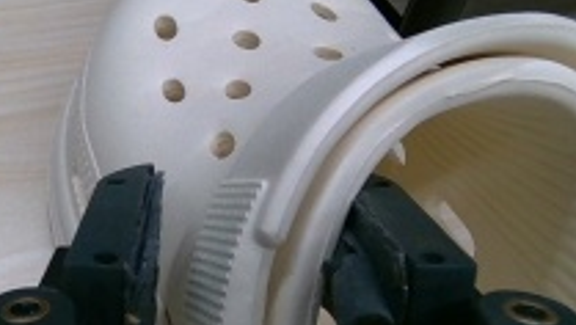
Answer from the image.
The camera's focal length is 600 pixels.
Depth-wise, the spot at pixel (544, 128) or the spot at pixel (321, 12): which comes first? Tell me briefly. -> The closer one is the spot at pixel (544, 128).
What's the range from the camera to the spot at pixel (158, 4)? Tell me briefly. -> It's about 6.4 in away.
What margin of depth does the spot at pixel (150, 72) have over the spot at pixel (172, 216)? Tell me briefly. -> The spot at pixel (150, 72) sits 1.1 in further back.
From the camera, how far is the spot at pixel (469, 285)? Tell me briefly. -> Maybe 3.0 in.
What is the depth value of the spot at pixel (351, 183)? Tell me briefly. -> It's 3.6 in away.
